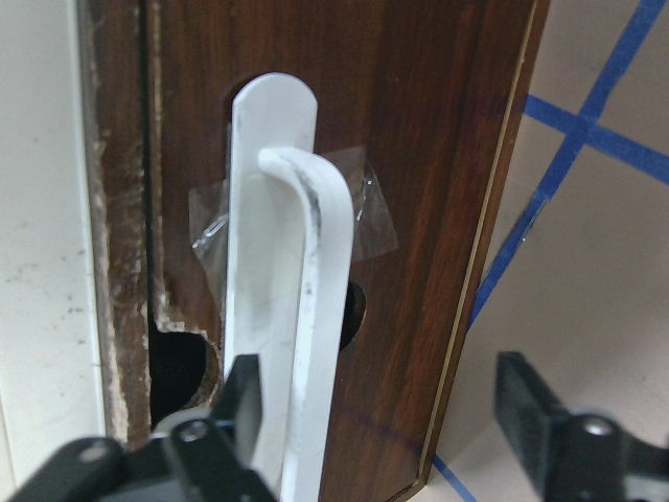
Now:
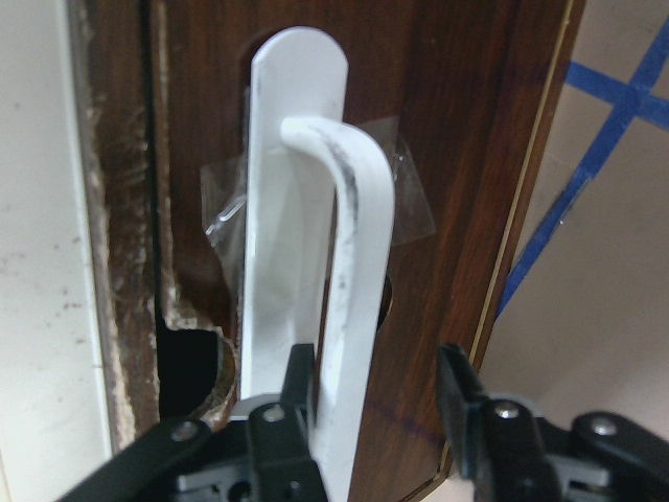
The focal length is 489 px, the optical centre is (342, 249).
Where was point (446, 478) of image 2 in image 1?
[425, 484]
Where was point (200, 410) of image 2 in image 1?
[186, 407]
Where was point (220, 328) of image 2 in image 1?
[204, 332]
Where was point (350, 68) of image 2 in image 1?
[320, 106]
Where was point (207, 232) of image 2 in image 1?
[194, 246]
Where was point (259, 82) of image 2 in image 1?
[239, 119]
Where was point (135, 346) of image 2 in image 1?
[130, 347]
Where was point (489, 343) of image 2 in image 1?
[462, 353]
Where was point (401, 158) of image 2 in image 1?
[370, 182]
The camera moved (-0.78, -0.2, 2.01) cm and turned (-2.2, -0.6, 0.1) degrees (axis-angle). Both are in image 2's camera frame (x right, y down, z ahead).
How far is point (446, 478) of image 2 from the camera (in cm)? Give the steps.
Same point in image 1: (425, 484)
Lens distortion: small
With the camera's turn undone = (425, 484) rotated by (2.2, 0.6, -0.1) degrees = (429, 462)
Shift in x = 429 - 446 = -17 px
Pixels from centre = 429 - 342 = 87 px
Depth = (focal length * move right - pixels from centre * move ahead) / shift = (489 * (-0.78) - 87 * 2.01) / (-17) = (-381.42 - 174.87) / (-17) = -556.29 / (-17) = 32.7 cm
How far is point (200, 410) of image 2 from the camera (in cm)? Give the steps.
Same point in image 1: (186, 407)
Lens distortion: small
With the camera's turn undone = (186, 407) rotated by (2.2, 0.6, -0.1) degrees = (194, 386)
Shift in y = 386 - 410 = -24 px
Pixels from centre = 386 - 249 = 137 px
Depth = (focal length * move down - pixels from centre * move ahead) / shift = (489 * (-0.2) - 137 * 2.01) / (-24) = (-97.8 - 275.37) / (-24) = -373.17 / (-24) = 15.5 cm
